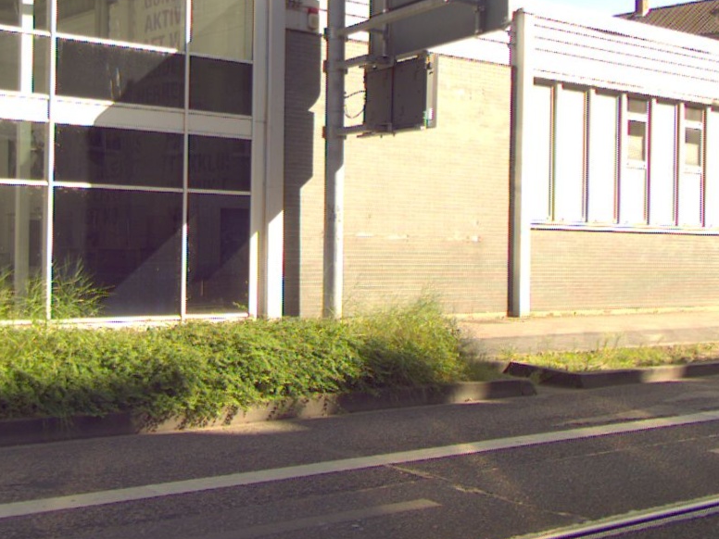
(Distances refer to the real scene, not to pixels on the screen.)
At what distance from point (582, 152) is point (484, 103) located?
121 inches

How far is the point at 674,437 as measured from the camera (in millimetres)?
7651

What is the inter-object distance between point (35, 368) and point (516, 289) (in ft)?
41.3

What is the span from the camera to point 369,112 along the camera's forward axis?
48.6ft

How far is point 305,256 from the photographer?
49.7 ft

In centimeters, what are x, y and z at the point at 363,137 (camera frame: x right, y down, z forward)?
(3, -217, 1586)

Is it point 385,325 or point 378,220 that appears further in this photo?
point 378,220

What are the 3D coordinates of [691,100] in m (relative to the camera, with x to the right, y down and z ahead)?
(7.32, -3.71, 22.38)

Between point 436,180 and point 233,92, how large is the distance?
4259 millimetres

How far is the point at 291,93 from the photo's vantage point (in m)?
14.8

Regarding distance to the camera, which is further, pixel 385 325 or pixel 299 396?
pixel 385 325

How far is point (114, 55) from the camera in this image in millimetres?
16373

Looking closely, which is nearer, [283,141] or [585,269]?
[283,141]

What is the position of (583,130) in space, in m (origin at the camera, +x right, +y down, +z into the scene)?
(4.43, -2.76, 19.81)

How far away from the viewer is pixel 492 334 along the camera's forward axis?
44.8ft

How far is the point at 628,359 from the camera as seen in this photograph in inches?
462

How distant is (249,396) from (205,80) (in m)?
8.41

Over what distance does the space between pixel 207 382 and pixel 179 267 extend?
229 inches

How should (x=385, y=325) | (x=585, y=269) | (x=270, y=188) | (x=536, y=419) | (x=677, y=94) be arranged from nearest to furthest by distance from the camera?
(x=536, y=419) < (x=385, y=325) < (x=270, y=188) < (x=585, y=269) < (x=677, y=94)

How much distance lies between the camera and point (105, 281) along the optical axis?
14.5 meters

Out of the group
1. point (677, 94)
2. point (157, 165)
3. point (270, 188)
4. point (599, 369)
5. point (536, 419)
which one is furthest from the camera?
point (677, 94)

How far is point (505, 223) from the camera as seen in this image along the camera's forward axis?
1834 cm

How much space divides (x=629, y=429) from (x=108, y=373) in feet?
14.0
